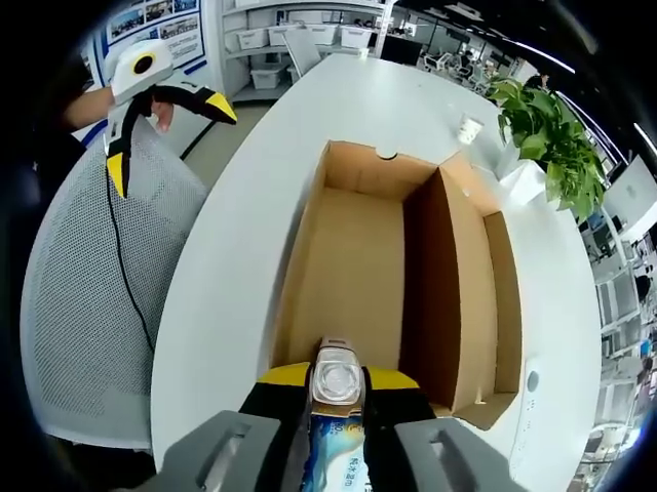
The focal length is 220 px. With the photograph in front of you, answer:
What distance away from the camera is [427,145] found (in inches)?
16.67

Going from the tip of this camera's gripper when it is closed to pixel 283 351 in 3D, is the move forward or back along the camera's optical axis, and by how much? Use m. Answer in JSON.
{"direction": "forward", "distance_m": 0.057}

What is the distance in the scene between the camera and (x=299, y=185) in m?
0.321

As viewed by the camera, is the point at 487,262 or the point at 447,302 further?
the point at 487,262

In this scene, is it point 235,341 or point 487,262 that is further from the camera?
point 487,262

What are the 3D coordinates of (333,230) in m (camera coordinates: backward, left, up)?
(-0.291, 0.007, 0.047)

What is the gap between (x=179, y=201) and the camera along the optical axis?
25.4 centimetres

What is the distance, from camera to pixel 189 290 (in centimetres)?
23.5

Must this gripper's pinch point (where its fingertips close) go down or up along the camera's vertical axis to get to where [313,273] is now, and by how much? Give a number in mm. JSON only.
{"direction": "up", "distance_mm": 45}

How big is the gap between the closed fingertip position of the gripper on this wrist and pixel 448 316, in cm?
11.1

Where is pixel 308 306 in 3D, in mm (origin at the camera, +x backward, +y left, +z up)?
(-246, 34, -49)

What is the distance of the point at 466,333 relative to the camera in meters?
0.167

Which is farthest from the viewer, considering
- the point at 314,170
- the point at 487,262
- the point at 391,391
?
the point at 314,170

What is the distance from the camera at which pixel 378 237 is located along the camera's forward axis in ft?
0.968

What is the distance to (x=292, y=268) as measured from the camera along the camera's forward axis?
0.176 meters

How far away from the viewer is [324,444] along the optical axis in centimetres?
14.3

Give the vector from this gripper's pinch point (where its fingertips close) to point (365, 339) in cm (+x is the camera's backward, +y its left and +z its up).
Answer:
(-11.0, -2.1, -3.1)

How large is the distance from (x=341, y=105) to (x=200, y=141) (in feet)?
5.671

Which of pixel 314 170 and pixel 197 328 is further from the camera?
pixel 314 170

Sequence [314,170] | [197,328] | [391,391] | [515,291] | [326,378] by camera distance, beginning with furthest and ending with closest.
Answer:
[314,170] → [515,291] → [197,328] → [326,378] → [391,391]

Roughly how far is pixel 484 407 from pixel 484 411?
0.054 ft

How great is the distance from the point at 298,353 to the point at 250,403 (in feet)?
0.540

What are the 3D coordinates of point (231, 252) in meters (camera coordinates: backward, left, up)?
(-0.264, 0.142, 0.016)

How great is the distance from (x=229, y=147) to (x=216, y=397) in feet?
5.969

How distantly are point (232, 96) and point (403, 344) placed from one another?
2.630 meters

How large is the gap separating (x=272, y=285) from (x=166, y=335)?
0.544 ft

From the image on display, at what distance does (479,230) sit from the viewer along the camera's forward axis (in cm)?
29.2
